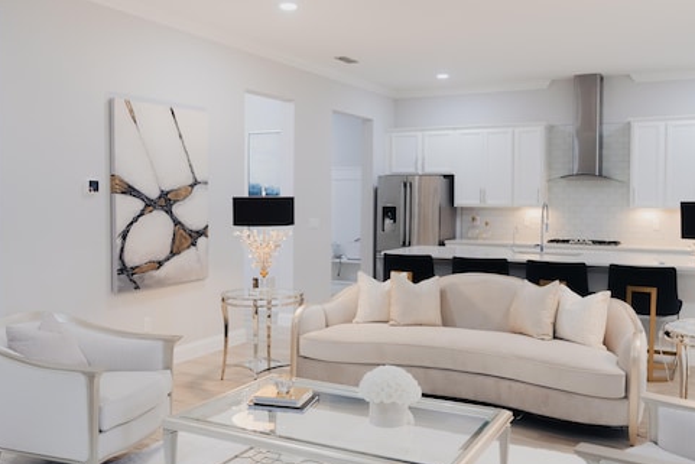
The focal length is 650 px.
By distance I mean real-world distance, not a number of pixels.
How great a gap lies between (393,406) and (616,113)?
6.03m

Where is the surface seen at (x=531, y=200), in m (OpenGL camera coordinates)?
(2.32, 0.40, -8.04)

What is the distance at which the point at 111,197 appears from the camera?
492cm

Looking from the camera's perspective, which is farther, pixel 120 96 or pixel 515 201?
pixel 515 201

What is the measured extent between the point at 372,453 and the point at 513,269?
11.9 feet

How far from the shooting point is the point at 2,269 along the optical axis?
4.24 metres

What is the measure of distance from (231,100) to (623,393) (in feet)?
13.8

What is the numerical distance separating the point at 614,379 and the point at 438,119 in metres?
5.76

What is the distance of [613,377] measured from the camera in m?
3.63

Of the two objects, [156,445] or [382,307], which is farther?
[382,307]

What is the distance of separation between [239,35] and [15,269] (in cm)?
287

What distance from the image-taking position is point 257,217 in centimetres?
504

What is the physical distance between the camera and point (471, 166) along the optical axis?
27.5 ft

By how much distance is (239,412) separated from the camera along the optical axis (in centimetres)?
315

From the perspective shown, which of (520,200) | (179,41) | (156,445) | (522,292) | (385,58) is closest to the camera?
(156,445)

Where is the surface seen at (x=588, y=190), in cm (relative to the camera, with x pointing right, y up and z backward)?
(302, 52, -791)

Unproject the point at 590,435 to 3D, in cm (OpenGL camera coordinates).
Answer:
(148, -124, -389)

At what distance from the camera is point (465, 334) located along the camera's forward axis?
4.47 m

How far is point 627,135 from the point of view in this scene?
763 centimetres

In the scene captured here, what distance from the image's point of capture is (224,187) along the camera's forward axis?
6010mm

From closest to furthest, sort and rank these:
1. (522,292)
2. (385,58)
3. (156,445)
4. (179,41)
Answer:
1. (156,445)
2. (522,292)
3. (179,41)
4. (385,58)

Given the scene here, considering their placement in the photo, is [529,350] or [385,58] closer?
[529,350]

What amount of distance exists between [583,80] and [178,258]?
5174 mm
